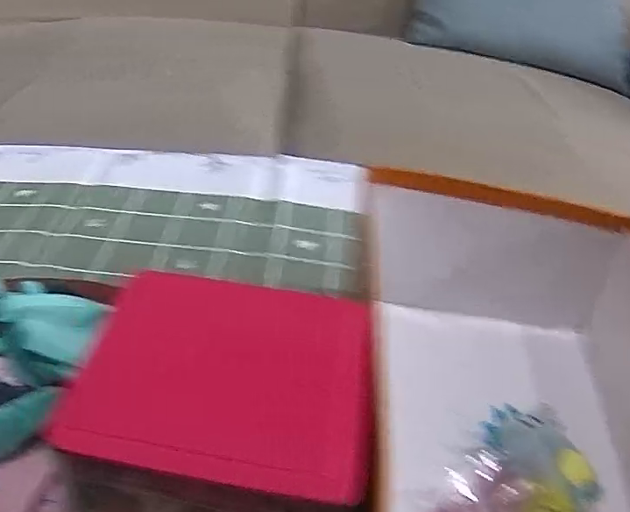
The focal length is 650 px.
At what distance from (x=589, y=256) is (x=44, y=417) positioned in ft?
1.267

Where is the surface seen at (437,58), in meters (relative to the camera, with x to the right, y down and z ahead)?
(0.212, -0.331, 1.051)

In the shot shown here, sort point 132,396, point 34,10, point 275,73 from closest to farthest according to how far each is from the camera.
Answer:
point 132,396 < point 275,73 < point 34,10

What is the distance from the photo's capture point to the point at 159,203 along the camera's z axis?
594mm

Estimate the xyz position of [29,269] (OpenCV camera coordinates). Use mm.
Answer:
(-224, 6, 487)

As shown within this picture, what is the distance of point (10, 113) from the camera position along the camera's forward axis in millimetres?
766

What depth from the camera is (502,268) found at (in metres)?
0.469

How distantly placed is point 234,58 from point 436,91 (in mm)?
304

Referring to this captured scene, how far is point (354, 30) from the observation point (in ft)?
4.105

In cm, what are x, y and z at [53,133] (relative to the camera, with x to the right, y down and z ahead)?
(-29.6, -15.2, 71.8)

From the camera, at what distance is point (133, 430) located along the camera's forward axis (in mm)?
224

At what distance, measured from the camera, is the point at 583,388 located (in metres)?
0.446

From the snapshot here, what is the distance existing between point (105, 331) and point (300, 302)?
8.8 cm

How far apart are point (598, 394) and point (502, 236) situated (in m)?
0.132

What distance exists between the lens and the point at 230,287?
30.3 centimetres

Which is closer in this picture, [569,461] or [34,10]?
[569,461]

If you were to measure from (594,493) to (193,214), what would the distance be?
40.0 cm

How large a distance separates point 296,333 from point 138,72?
28.33 inches

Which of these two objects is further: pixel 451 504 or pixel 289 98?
pixel 289 98

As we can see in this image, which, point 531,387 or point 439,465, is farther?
point 531,387

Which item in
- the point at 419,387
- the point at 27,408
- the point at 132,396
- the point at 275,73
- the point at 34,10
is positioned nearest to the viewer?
the point at 132,396

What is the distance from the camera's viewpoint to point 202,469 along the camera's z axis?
21.4 centimetres

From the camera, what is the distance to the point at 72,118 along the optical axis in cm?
75.3
